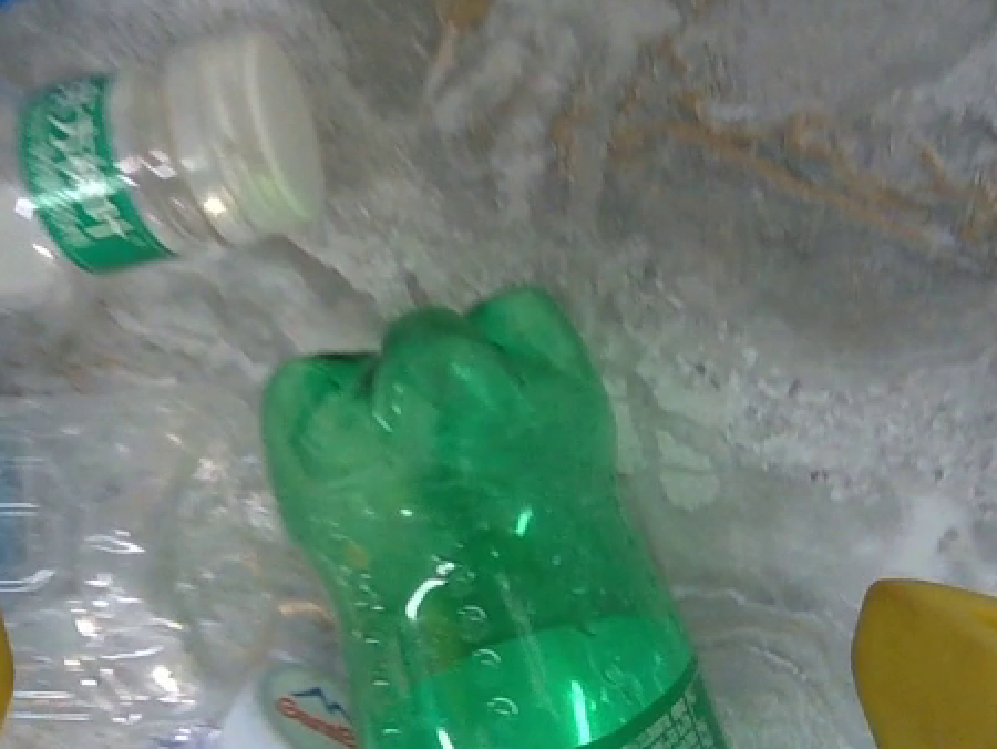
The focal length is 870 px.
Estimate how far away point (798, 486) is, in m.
0.173
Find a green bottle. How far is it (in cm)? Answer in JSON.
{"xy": [492, 590], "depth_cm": 13.2}
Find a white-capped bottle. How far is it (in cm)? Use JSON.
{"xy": [233, 147], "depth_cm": 15.8}
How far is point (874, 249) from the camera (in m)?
0.172
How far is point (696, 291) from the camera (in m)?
0.179
